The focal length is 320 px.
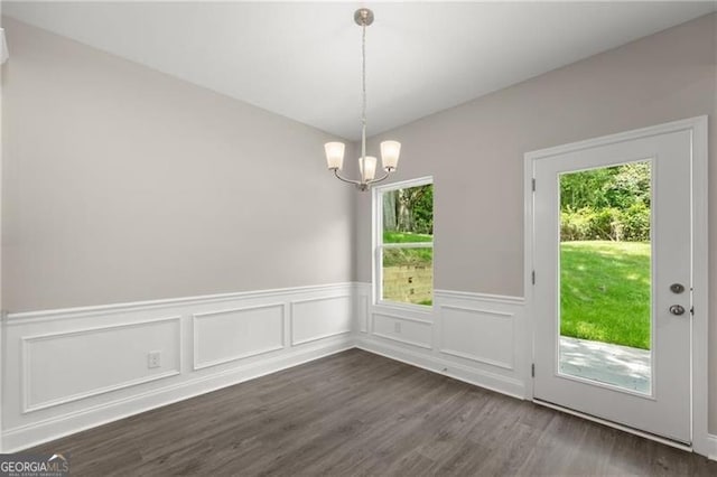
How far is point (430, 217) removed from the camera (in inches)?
143

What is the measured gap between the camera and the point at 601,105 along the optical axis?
8.00 feet

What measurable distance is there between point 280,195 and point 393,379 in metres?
2.25

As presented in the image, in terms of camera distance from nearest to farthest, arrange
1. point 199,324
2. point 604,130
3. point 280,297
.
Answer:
point 604,130
point 199,324
point 280,297

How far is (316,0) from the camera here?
1.96 meters

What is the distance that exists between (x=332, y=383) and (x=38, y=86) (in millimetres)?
3220

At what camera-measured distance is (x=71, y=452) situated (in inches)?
80.9

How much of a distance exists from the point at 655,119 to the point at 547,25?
98 centimetres

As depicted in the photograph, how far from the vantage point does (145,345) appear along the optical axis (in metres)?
2.61

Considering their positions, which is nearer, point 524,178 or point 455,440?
point 455,440

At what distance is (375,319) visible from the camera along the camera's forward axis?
13.3ft

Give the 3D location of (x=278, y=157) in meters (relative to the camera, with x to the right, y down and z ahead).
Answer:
(-0.88, -0.89, 3.54)

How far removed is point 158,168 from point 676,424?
4179 mm

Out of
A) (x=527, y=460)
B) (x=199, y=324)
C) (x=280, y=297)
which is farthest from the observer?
(x=280, y=297)

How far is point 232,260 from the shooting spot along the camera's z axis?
315 cm

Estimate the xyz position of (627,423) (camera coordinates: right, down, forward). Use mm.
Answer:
(1903, 1310, 2285)

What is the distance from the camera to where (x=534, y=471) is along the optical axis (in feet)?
6.17

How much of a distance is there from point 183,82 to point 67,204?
1.36 metres

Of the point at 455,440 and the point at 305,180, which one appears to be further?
the point at 305,180

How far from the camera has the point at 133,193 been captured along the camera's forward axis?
2561mm

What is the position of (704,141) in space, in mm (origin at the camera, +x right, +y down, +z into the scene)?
(2164, -607, 2025)

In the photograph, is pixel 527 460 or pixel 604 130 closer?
pixel 527 460

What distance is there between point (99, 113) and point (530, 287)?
368 centimetres
